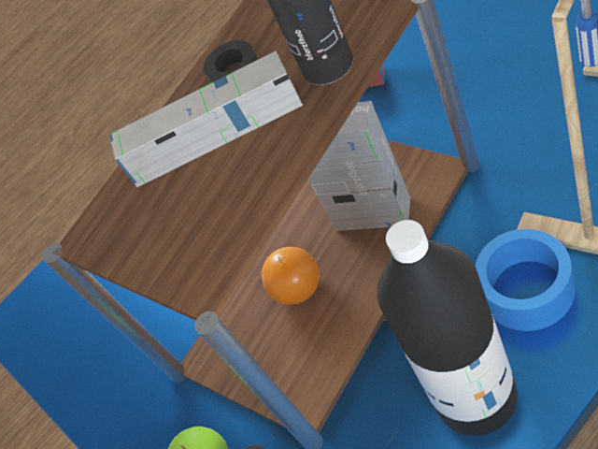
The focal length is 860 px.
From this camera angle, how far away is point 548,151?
105.1cm

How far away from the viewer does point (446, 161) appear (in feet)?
3.553

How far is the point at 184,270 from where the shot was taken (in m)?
0.764

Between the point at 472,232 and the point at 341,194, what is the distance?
6.43 inches

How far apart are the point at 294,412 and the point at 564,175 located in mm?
436

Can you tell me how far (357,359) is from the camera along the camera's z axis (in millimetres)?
969

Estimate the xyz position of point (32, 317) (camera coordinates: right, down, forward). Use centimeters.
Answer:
(-37.0, 12.9, 118.8)

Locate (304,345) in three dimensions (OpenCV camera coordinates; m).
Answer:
(0.006, 0.141, 1.002)

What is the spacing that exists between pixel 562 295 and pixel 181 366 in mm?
450

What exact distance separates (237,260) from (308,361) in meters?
0.276

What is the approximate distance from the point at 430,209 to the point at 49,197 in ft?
6.076

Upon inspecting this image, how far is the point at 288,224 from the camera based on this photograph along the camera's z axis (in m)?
1.113

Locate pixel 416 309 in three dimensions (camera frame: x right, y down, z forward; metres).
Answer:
(0.095, 0.069, 0.697)

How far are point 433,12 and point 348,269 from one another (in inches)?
12.90

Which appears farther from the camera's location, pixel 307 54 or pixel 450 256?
pixel 307 54

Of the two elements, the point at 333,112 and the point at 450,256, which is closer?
the point at 450,256

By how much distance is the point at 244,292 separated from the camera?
3.527ft

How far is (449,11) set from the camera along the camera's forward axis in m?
1.247

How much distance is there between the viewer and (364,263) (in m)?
1.038

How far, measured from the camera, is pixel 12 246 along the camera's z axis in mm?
2582
